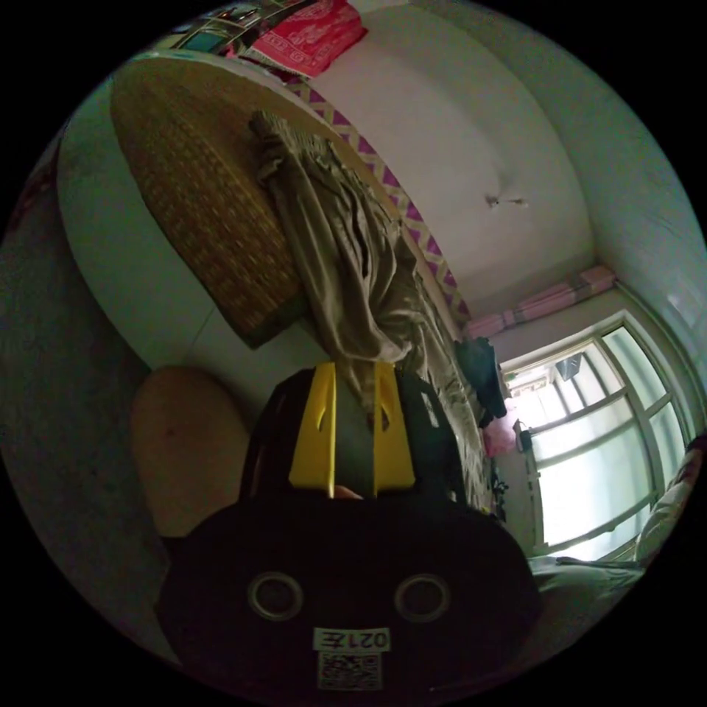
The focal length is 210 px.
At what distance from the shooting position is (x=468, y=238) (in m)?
1.711

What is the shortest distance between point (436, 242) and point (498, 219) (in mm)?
720

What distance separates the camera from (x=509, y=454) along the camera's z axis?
1.265m

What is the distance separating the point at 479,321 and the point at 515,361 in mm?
610

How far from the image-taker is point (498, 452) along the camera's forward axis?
113.1 cm

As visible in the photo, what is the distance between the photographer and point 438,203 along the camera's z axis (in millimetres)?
1542

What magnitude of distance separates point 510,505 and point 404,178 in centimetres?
284.5

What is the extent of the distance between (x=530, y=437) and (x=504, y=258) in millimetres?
1790

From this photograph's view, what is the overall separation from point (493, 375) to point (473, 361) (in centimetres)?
13.2

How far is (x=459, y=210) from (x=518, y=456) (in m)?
2.224

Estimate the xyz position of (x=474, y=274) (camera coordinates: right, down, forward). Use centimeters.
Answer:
(126.9, -94.4, 195.7)

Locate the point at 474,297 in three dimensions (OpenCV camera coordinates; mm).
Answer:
(1353, -730, 2145)

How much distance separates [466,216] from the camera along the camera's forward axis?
1562 mm

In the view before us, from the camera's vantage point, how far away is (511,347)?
6.041ft

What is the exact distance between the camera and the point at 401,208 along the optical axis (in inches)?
63.71

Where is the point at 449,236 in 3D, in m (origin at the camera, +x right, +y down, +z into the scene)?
(0.906, -1.246, 1.744)

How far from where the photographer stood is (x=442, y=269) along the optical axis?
1.995 metres

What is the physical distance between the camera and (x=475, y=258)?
6.018ft
